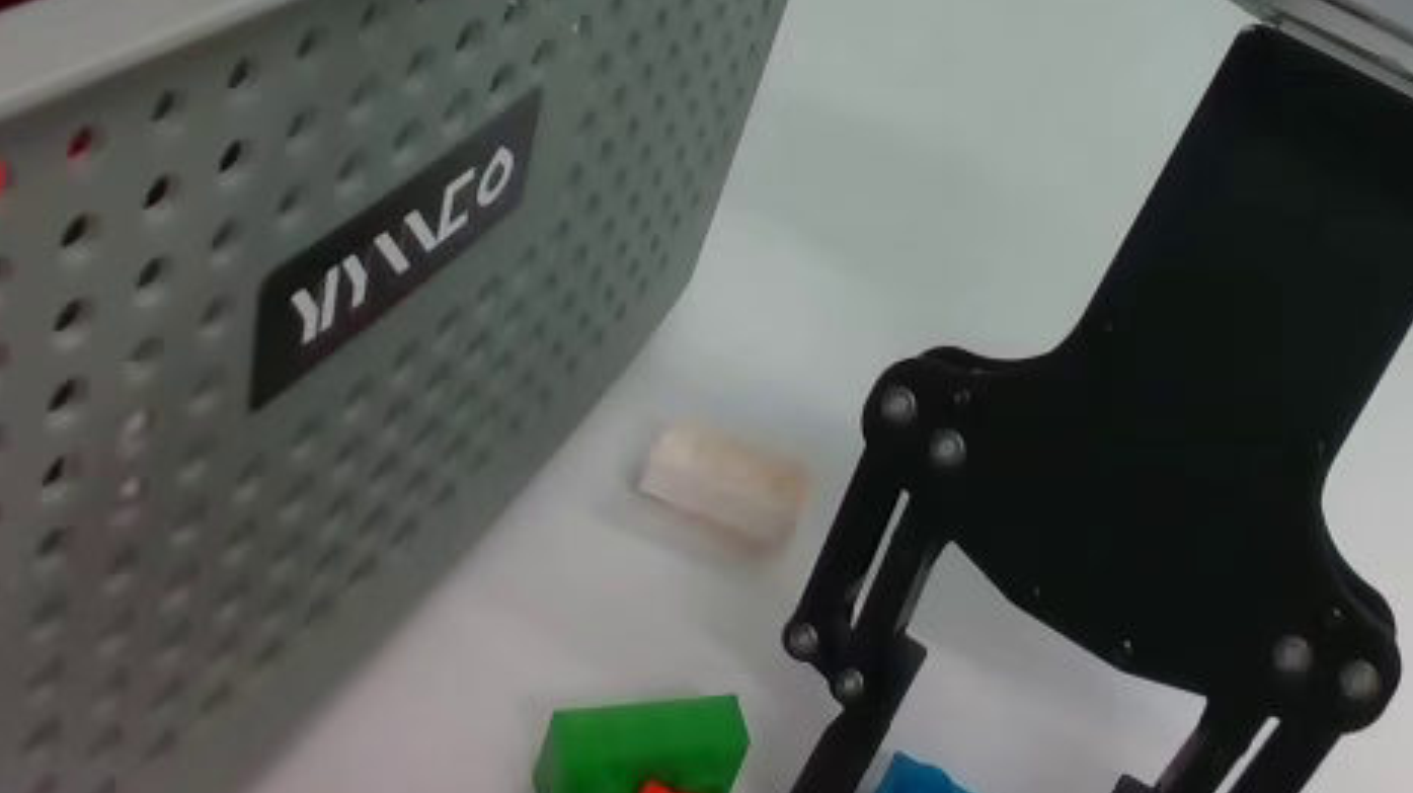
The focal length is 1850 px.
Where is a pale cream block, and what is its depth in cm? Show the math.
Location: (718, 481)
Endpoints: (652, 447), (796, 519)
Span in the image = sqrt((796 - 652)^2 + (519 - 447)^2) = 161 px
Real span: about 3.1 cm
Distance = focal length * real span / span in the image = 1850 * 3.1 / 161 = 35.6 cm
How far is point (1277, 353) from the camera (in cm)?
25.7
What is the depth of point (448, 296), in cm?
25.5
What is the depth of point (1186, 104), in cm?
56.9
